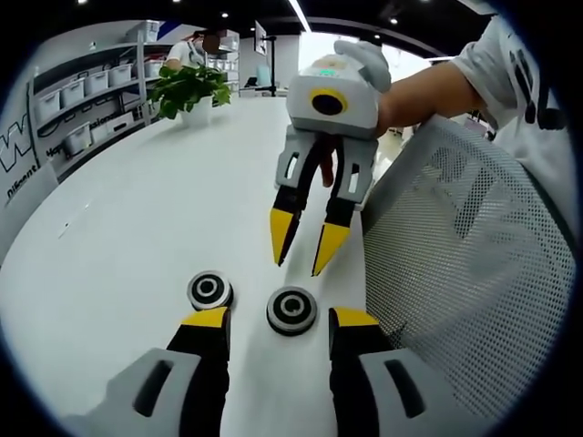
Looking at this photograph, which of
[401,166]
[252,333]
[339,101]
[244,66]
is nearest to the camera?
[339,101]

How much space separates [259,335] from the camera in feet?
0.471

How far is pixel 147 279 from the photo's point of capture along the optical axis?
0.171 m

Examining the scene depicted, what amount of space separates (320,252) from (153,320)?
0.175m

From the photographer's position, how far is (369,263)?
250 mm

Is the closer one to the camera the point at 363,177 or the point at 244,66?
the point at 363,177

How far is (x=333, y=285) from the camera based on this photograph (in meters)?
0.185

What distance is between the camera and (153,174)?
1.176ft

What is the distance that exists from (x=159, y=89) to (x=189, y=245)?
704 mm

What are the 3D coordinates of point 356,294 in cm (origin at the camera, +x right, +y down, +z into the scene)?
(7.0, 7.4, 17.7)

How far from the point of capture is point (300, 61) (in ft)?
12.508

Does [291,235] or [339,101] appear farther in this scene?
[291,235]

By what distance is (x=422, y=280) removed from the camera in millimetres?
163

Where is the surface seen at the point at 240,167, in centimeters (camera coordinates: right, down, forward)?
(-9.5, -10.7, 36.9)

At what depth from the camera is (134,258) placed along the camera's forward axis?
0.621 feet

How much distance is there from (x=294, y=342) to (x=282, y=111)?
0.992m

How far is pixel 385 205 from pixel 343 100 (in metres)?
0.190

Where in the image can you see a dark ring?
(271, 311)
